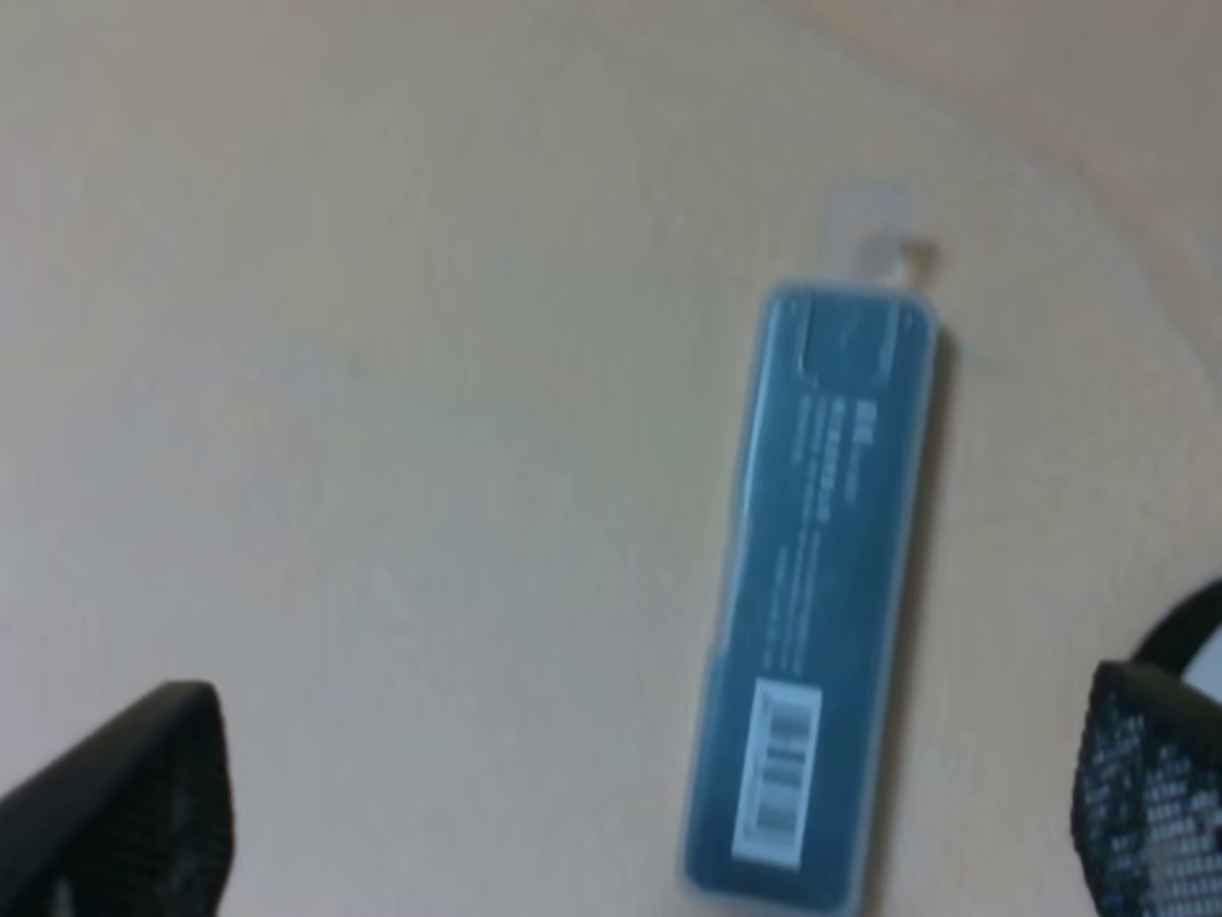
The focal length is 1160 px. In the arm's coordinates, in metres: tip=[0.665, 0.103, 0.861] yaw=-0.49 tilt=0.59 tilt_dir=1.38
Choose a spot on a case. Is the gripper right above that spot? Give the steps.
Case: pixel (812, 696)
Where the gripper would land: (710, 708)
Error right in the image ≈ 0.019 m
Error up in the image ≈ 0.003 m
Image right, in the arm's axes = (cos(yaw), sin(yaw)) = (cos(-0.49), sin(-0.49)) = (0.882, -0.471)
Image up, in the arm's axes = (-sin(yaw), cos(yaw)) = (0.471, 0.882)
Move = error right × image right + error up × image up = 0.019 × (0.882, -0.471) + 0.003 × (0.471, 0.882) = (0.018, -0.006) m
New position = tip + move = (0.665, 0.103) + (0.018, -0.006) = (0.683, 0.097) m
Distance to move = √(0.018² + (-0.006)²) = 0.019 m
Lined up (within 0.02 m)? 0.019 < 0.02, so yes
